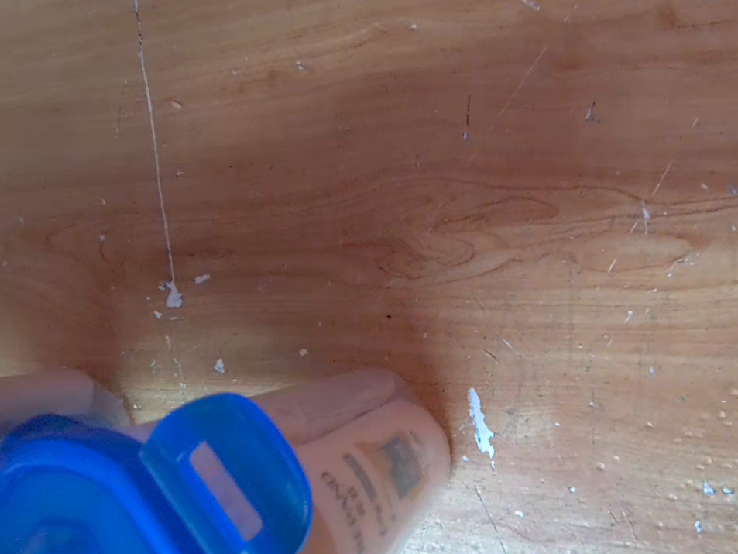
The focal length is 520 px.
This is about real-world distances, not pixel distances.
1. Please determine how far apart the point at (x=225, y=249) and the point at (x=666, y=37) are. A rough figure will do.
Approx. 22 cm
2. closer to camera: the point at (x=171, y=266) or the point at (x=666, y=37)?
The point at (x=666, y=37)
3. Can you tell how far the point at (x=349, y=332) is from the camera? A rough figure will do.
Approx. 25 cm
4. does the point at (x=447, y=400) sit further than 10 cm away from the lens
Yes
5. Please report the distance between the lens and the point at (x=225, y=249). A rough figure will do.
Approx. 28 cm
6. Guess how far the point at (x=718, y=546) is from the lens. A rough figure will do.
Approx. 17 cm
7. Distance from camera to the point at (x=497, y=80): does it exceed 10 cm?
Yes
